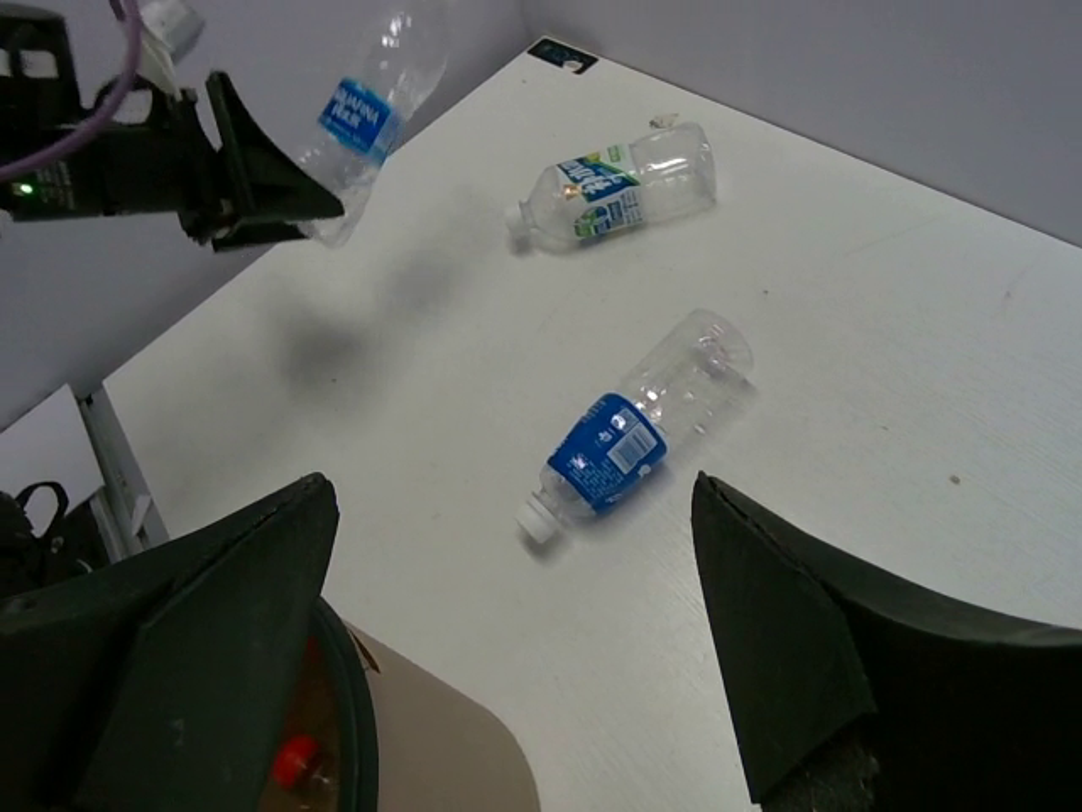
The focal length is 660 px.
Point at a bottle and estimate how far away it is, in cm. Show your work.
Position in the image: (666, 401)
Edges: (527, 534), (737, 333)
Size in the image = sqrt((737 - 527)**2 + (534 - 333)**2) = 291 px
Physical size ~ 22.2 cm
Depth = focal length * physical size / size in the image = 660 * 22.2 / 291 = 50.4 cm
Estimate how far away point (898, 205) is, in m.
0.562
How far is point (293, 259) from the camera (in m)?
0.774
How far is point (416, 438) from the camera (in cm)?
58.5
